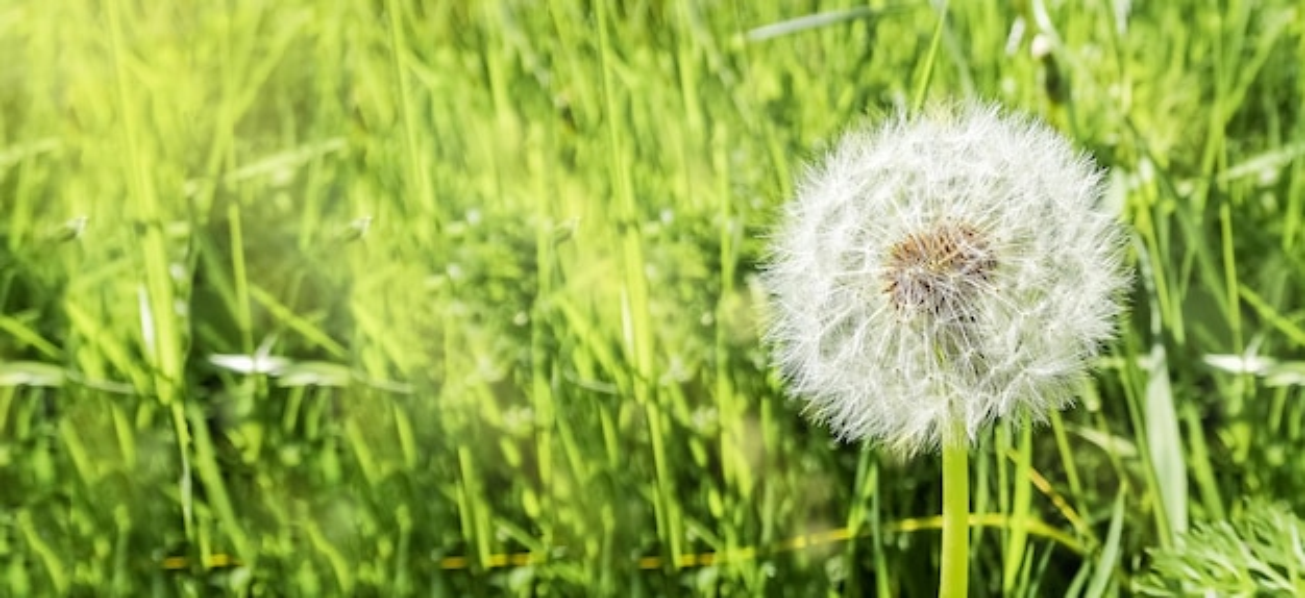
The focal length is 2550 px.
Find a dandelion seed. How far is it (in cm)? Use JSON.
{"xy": [943, 276], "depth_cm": 30.2}
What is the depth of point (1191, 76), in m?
0.385
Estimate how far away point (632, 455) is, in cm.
37.5
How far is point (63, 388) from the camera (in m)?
0.392
